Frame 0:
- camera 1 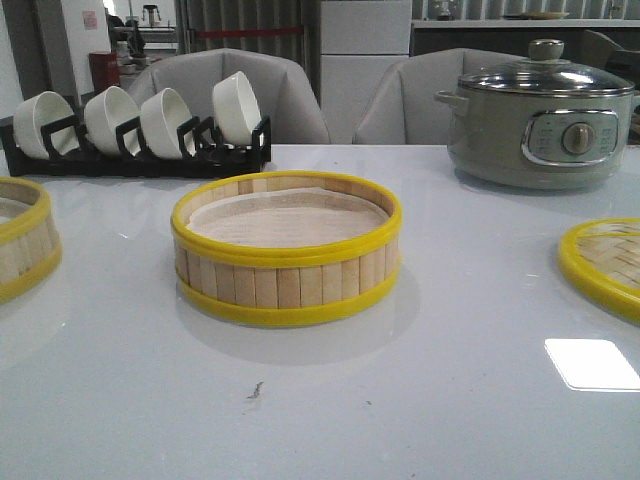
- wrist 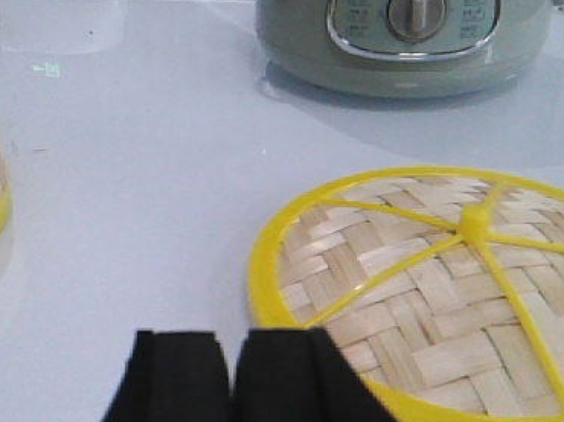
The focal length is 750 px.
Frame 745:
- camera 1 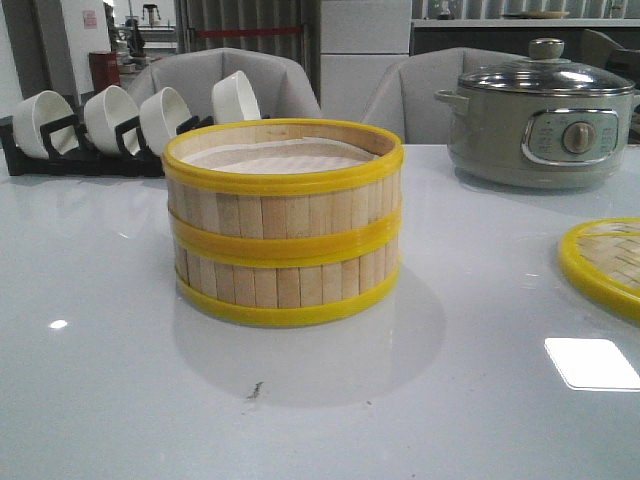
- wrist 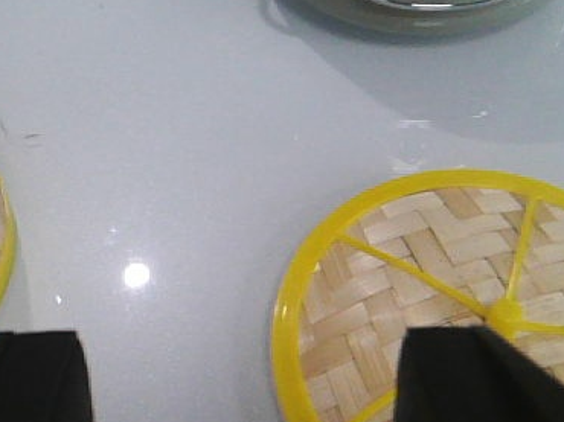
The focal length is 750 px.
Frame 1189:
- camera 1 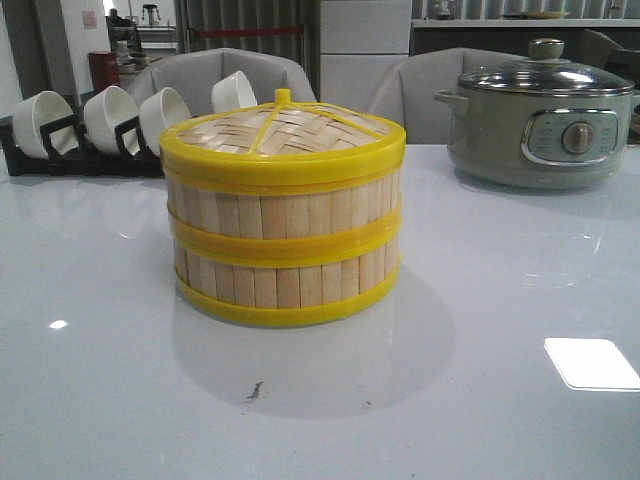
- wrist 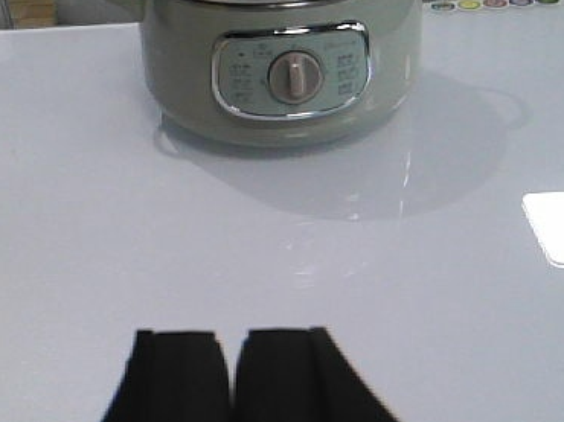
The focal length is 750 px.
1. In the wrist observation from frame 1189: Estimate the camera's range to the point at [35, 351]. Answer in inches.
18.2 inches.
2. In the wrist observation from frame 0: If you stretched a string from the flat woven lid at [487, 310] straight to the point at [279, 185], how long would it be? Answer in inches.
7.6 inches.
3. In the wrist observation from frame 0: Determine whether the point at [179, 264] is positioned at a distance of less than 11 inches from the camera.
No.
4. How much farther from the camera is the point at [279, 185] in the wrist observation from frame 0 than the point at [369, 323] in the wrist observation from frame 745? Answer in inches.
4.5 inches.
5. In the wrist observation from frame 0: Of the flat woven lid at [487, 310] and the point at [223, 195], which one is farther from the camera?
The point at [223, 195].
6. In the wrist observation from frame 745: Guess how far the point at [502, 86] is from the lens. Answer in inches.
20.2 inches.
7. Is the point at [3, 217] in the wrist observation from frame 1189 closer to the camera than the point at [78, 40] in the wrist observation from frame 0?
Yes.
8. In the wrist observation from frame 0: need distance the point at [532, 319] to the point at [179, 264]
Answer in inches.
7.3 inches.
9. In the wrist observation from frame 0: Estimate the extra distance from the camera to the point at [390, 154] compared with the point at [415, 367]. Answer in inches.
8.5 inches.
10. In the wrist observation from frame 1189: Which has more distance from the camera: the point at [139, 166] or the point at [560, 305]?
The point at [139, 166].
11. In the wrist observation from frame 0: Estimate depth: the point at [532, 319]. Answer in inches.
13.1 inches.
